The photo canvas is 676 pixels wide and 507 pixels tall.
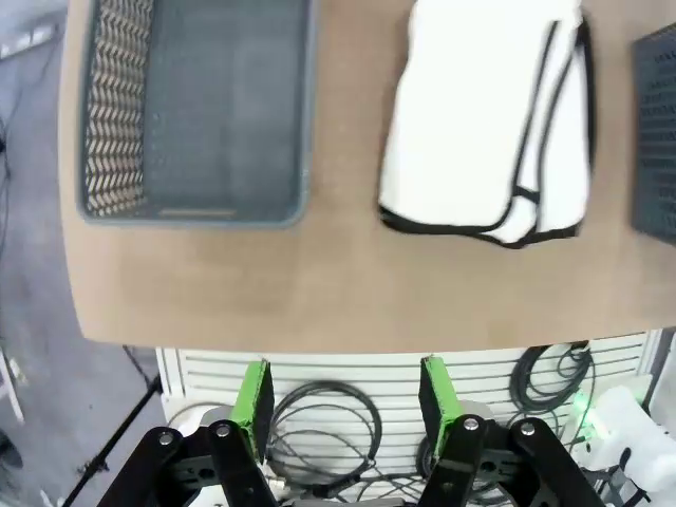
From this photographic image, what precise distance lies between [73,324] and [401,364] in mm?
1503

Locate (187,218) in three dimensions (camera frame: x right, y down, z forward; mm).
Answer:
(-130, -33, 315)

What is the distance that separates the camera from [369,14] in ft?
1.215

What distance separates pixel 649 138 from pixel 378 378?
1.857ft

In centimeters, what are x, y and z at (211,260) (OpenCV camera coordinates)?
(-15.0, 0.6, 44.3)

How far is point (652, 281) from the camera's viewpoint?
443 mm

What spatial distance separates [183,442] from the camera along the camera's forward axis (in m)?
0.095

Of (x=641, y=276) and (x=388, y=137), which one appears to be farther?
(x=641, y=276)

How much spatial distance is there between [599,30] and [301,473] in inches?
35.25

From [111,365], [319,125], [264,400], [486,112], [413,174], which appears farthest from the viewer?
[111,365]

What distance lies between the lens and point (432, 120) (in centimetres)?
33.2

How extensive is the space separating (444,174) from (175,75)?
12.67 inches

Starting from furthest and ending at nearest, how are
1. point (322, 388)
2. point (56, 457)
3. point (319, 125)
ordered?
1. point (56, 457)
2. point (322, 388)
3. point (319, 125)

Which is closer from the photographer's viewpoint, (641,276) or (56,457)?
(641,276)

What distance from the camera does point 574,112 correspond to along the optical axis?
288 mm

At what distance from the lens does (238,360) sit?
62.5 cm

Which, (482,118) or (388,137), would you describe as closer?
(482,118)

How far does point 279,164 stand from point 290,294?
152 mm

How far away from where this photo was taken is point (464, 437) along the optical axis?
3.65 inches

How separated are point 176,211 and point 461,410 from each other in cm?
32.3

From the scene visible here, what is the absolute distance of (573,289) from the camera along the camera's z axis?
0.446 meters

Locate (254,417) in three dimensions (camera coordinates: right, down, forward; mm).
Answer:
(-26, 51, 112)

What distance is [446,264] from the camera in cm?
44.0
